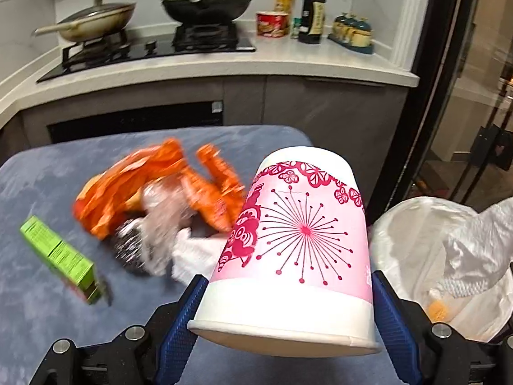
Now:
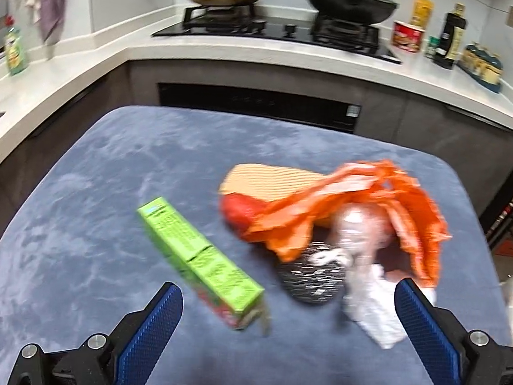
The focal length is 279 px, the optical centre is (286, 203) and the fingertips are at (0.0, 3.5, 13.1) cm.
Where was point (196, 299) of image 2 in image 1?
[64, 287]
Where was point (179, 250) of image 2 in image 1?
[43, 250]
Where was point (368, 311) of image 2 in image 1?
[182, 270]
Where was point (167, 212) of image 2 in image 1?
[37, 225]
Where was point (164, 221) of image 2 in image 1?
[35, 232]
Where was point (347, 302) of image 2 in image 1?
[170, 267]
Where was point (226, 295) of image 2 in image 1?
[69, 274]
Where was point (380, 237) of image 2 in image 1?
[183, 204]
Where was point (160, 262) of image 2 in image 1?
[41, 266]
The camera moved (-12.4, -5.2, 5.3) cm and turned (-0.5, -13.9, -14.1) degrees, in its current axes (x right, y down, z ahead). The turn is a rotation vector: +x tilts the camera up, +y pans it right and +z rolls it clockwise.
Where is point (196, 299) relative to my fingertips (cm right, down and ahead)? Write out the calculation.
In image 1: (64, 287)
Lens distortion: large, but it mostly cancels out here
Without the rotation = (64, 287) rotated by (0.5, 13.9, 14.1) degrees = (147, 232)
Parallax in y = 232 − 299 = -67 px
Pixels from centre = 232 − 203 = 29 px
Depth = (focal length × move down − pixels from centre × move ahead) / parallax = (279 × (-5.2) − 29 × 5.3) / (-67) = (-1450.8 − 153.7) / (-67) = -1604.5 / (-67) = 23.9 cm
Right of the camera ≈ -8.3 cm
Down from the camera ≈ 9.0 cm
From the fingertips = (right, down, depth) − fingertips = (-8.3, 9.0, 23.9) − (0.0, 3.5, 13.1) = (-8.3, 5.5, 10.8) cm
Between the fingers? no
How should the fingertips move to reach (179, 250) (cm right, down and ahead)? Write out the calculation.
In image 1: (43, 250)
Lens distortion: too large to triangulate
Depth by eye ≈ 22.9 cm
Right of the camera ≈ -9.3 cm
Down from the camera ≈ 4.2 cm
From the fingertips = (right, down, depth) − fingertips = (-9.3, 4.2, 22.9) − (0.0, 3.5, 13.1) = (-9.3, 0.7, 9.8) cm
Between the fingers? no
